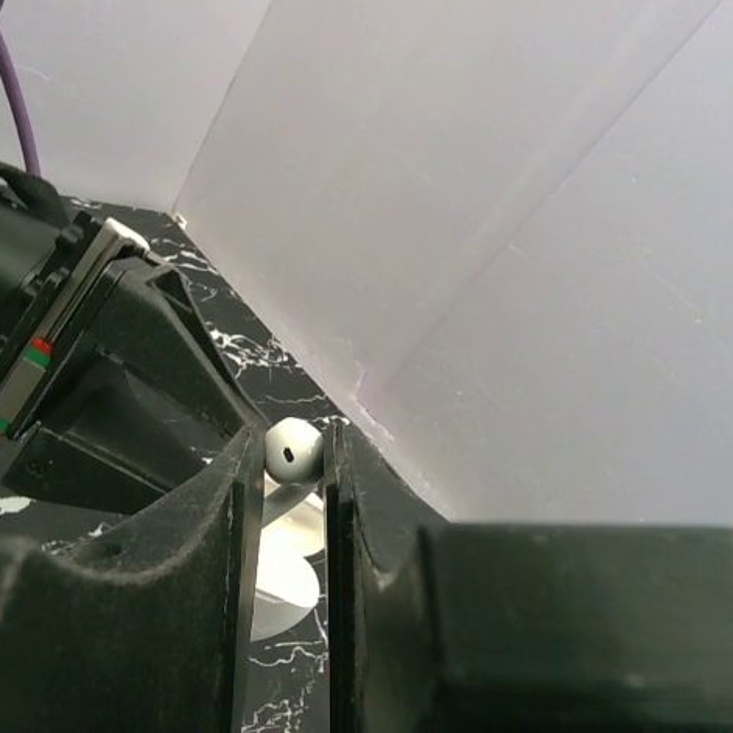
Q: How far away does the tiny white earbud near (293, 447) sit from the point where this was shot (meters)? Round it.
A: about 0.15 meters
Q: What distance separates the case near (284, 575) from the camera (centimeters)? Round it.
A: about 18 centimeters
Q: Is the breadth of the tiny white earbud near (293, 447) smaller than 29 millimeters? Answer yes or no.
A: yes
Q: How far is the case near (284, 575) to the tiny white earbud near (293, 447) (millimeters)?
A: about 53 millimeters
